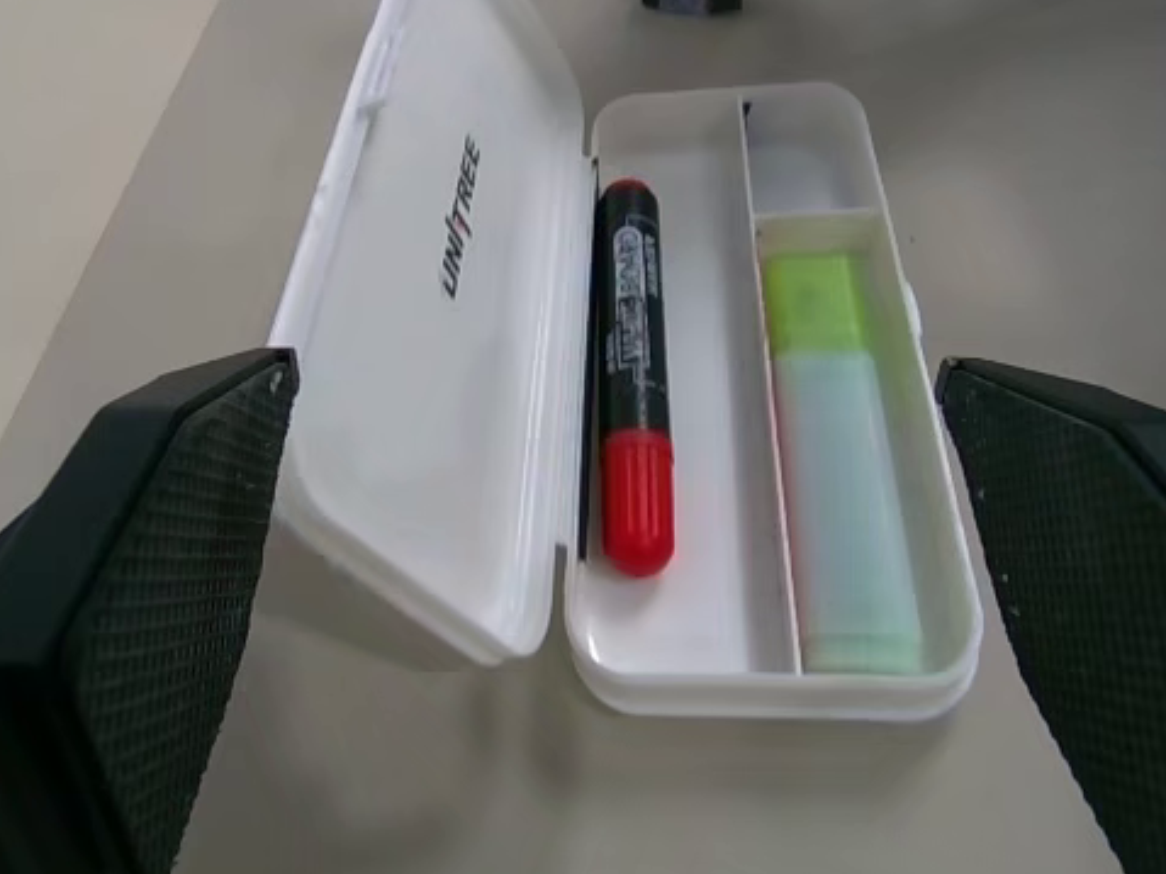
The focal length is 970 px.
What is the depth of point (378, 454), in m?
0.17
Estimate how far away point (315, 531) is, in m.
0.14
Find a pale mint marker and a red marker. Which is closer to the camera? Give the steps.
Pale mint marker: pixel (858, 607), depth ~ 20.4 cm
Red marker: pixel (636, 419), depth ~ 22.6 cm
Comparison: 20.4 < 22.6
Closer: pale mint marker
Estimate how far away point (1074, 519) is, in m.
0.08
